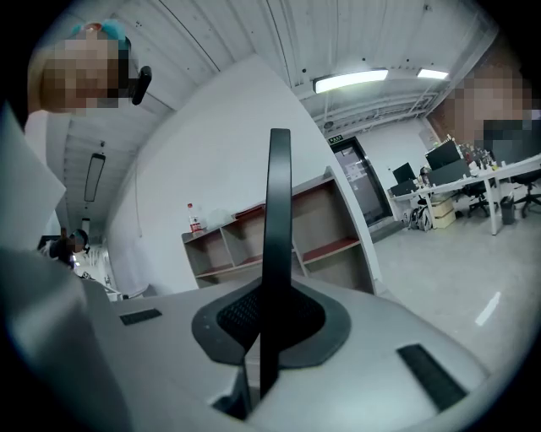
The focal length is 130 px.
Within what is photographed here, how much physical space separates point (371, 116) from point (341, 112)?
1304 millimetres

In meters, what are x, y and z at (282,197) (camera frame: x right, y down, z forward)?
(0.007, -0.011, 0.090)

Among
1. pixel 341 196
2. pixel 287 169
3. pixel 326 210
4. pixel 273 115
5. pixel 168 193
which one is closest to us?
pixel 287 169

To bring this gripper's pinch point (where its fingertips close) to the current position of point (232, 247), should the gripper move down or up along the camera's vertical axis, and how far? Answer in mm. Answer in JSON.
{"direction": "down", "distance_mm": 127}

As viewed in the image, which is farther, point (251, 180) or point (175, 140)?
point (175, 140)

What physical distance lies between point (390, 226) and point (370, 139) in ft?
8.18

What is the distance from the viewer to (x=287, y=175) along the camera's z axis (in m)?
0.10

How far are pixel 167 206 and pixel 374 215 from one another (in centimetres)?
416.6

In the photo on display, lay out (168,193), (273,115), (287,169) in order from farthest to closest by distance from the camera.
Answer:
(168,193) > (273,115) > (287,169)

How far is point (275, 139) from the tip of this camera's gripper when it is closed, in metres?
0.12

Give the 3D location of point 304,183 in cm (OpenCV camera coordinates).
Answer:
(16.3, -14.9, 63.6)

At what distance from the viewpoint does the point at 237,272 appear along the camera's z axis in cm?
71.6

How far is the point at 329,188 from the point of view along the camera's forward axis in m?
0.60

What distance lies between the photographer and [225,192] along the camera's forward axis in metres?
0.76

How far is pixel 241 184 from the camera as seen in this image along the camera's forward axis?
2.408 ft

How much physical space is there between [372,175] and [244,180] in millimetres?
3728

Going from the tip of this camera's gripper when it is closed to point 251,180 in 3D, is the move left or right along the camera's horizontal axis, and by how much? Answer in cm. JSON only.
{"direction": "left", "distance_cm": 11.7}

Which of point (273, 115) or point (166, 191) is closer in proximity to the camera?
point (273, 115)

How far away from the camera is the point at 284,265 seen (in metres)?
0.08

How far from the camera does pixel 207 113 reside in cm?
86.2

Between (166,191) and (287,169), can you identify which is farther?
(166,191)

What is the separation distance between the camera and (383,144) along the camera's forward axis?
9.005 ft

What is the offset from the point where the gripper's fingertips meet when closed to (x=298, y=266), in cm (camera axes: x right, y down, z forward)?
(14.1, 22.6, 51.9)

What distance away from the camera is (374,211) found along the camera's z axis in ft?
9.60

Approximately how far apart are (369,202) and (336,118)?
227.6 cm

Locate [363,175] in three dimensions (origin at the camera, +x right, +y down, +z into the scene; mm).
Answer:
(2464, -1004, 3010)

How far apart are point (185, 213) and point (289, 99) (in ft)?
3.56
